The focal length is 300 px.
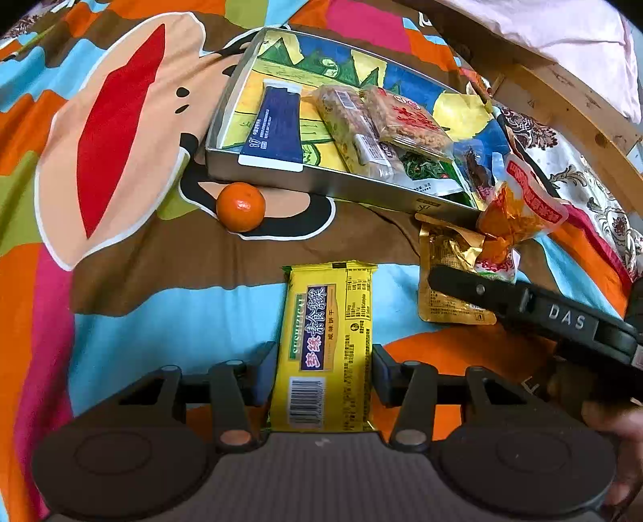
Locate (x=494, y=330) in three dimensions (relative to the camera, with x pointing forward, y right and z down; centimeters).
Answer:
(19.7, 12.9, 3.8)

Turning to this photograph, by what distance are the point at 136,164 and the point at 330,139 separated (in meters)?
0.17

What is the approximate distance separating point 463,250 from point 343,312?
0.12 metres

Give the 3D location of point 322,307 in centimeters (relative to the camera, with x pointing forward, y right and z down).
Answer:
(14.3, -0.1, 1.3)

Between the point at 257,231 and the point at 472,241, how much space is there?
0.518 ft

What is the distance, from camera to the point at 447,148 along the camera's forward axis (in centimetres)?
23.8

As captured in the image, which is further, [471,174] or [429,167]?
[471,174]

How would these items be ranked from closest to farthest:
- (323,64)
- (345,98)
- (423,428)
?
(423,428)
(345,98)
(323,64)

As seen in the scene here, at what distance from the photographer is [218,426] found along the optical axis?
0.06 m

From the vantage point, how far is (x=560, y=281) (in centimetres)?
26.0

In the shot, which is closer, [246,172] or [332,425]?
[332,425]

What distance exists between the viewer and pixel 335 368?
131 millimetres

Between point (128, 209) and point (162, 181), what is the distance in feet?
0.10

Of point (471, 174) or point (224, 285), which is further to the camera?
point (471, 174)

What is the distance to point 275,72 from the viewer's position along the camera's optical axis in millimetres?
278

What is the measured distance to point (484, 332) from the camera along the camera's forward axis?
0.19m

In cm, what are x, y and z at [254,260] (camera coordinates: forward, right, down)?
(17.7, -4.2, -1.2)

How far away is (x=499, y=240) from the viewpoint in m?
0.22

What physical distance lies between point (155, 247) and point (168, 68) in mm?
202

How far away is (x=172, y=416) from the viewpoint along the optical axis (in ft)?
0.21

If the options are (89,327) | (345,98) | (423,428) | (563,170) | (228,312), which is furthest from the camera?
(563,170)

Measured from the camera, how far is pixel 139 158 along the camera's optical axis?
6.61 inches

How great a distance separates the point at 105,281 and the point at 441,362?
7.47 inches
